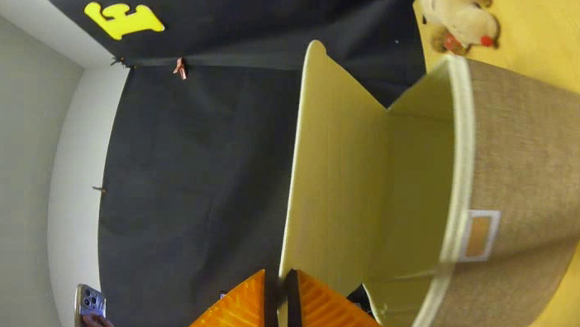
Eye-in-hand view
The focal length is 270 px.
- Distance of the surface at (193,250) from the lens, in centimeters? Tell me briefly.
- The camera is separated from the surface at (193,250) by 104.0 cm.
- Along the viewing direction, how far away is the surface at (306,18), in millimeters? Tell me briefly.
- The surface at (306,18) has a depth from the camera of 831 mm.
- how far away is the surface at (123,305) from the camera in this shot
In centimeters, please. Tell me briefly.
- The surface at (123,305) appears at a camera distance of 103.6 cm.
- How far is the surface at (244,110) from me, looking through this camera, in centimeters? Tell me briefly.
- The range from the camera to the surface at (244,110) is 108.4 cm.
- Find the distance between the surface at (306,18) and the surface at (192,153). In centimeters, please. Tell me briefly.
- A string stretched from the surface at (306,18) to the surface at (192,153) would measure 76.1 cm.
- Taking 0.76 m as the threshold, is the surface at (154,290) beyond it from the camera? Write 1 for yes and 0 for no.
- 1
